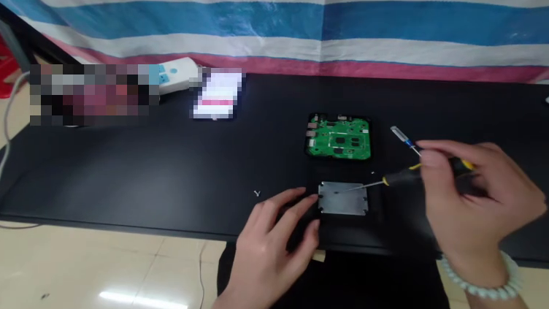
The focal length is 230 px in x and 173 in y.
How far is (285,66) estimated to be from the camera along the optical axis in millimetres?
440

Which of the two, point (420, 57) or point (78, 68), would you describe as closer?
point (420, 57)

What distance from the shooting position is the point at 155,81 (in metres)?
0.46

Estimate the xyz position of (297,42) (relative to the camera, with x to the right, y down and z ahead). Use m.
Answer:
(0.040, -0.259, 0.363)

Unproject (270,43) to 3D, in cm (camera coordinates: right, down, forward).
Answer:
(-0.8, -26.6, 38.0)

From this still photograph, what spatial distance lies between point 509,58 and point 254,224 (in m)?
0.53

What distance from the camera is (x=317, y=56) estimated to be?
1.273ft

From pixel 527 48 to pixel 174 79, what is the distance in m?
0.62

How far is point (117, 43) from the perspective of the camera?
1.408 ft

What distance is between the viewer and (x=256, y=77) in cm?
47.3

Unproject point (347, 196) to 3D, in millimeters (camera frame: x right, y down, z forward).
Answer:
(99, 73, 316)

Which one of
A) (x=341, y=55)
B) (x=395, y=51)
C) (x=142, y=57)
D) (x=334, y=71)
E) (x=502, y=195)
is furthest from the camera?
(x=142, y=57)

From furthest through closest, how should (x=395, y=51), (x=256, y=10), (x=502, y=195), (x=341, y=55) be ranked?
(x=341, y=55)
(x=395, y=51)
(x=256, y=10)
(x=502, y=195)

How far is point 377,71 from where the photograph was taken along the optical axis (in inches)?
15.89

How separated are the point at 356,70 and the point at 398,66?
0.08 metres

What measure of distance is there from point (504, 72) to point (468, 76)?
58mm

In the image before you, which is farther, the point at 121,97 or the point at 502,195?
the point at 121,97

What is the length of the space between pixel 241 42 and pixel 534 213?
47.0 cm

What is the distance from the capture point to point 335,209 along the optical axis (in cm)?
31.0

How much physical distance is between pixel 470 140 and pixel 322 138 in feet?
0.95

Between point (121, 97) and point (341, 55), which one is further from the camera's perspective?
point (121, 97)

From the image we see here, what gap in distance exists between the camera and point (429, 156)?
0.542 ft

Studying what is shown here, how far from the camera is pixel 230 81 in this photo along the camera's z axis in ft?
1.55
